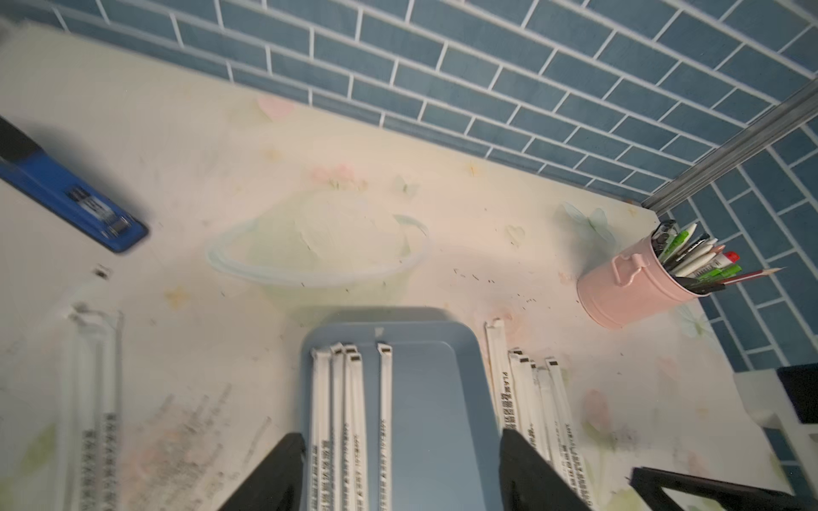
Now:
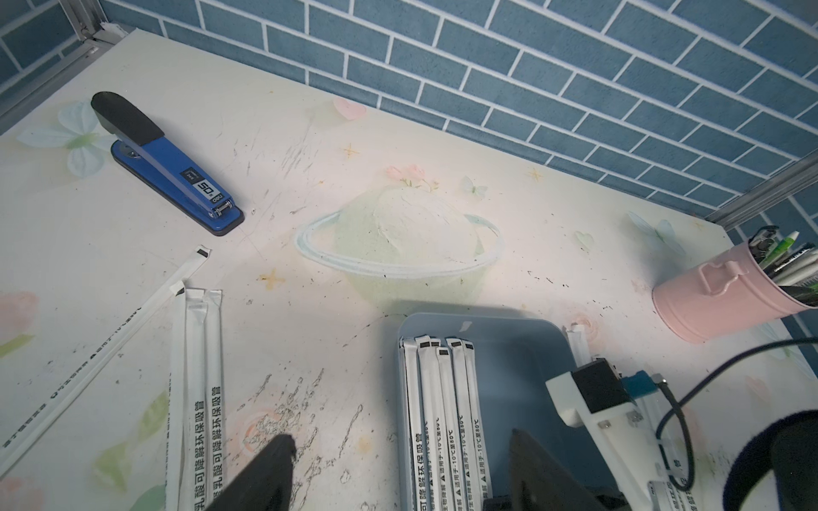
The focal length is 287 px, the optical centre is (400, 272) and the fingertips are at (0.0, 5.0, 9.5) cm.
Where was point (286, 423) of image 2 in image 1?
[187, 442]
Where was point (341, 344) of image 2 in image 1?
[251, 358]
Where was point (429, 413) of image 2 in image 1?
[337, 419]
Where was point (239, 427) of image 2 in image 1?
[136, 451]
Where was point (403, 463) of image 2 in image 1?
[307, 470]
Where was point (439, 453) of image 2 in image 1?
[344, 457]
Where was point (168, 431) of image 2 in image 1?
[56, 463]
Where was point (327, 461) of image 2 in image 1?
[230, 476]
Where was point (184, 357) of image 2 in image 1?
[75, 386]
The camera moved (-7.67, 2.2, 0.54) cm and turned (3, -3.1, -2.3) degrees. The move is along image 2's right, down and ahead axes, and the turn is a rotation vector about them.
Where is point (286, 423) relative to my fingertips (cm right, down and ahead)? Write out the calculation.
Same point in image 1: (187, 442)
Lens distortion: small
Without the rotation = (187, 442) rotated by (-3, 3.1, 2.3) degrees = (197, 447)
Shift in x = 197 - 286 = -89 px
Pixels from centre = 197 - 400 = -203 px
Depth = (focal length * move right - pixels from centre * move ahead) / shift = (287 * (-7.67) - (-203) * 0.54) / (-89) = (-2201.29 - (-109.62)) / (-89) = -2091.67 / (-89) = 23.5 cm
Right of the camera: about -9.3 cm
Down from the camera: about 11.5 cm
Offset = (right, down, depth) - fingertips = (-9.3, 11.5, 23.5) - (0.0, 5.0, 9.5) = (-9.3, 6.5, 14.0) cm
If I closed now, would that point be between the fingertips? no
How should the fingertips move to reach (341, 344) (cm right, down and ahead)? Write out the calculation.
Same point in image 1: (251, 358)
Lens distortion: small
Without the rotation = (251, 358) rotated by (-3, 3.1, 2.3) degrees = (264, 366)
Shift in x = 264 - 341 = -77 px
Pixels from centre = 264 - 400 = -136 px
Depth = (focal length * move right - pixels from centre * move ahead) / shift = (287 * (-7.67) - (-136) * 0.54) / (-77) = (-2201.29 - (-73.44)) / (-77) = -2127.85 / (-77) = 27.6 cm
Right of the camera: about -5.6 cm
Down from the camera: about 6.4 cm
Offset = (right, down, depth) - fingertips = (-5.6, 6.4, 27.6) - (0.0, 5.0, 9.5) = (-5.6, 1.4, 18.1) cm
If I closed now, would that point be between the fingertips? no
